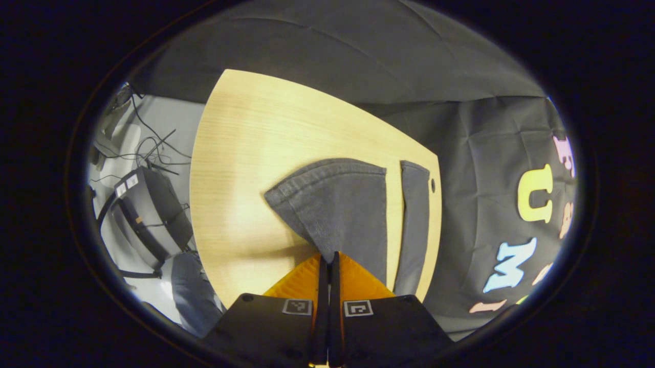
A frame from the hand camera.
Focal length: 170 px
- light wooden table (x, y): (241, 153)
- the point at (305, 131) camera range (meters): 0.201
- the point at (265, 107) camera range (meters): 0.166
